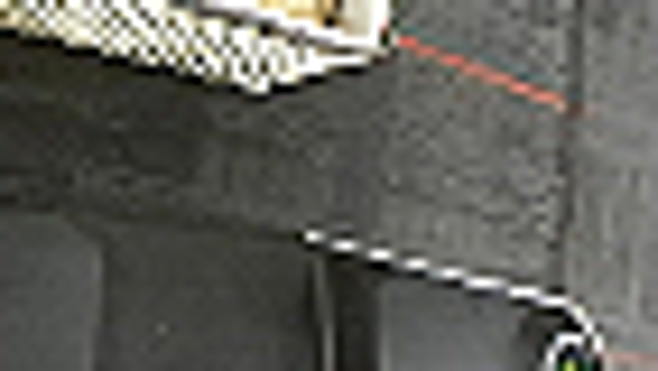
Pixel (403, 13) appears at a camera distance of 0.956 m.
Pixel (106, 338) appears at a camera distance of 0.467 m.
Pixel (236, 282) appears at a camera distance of 0.533 m.
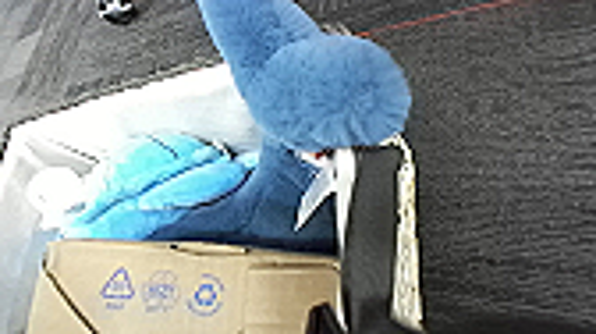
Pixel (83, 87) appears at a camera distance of 0.716 m.
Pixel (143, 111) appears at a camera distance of 0.272 m.
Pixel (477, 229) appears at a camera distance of 0.254 m.
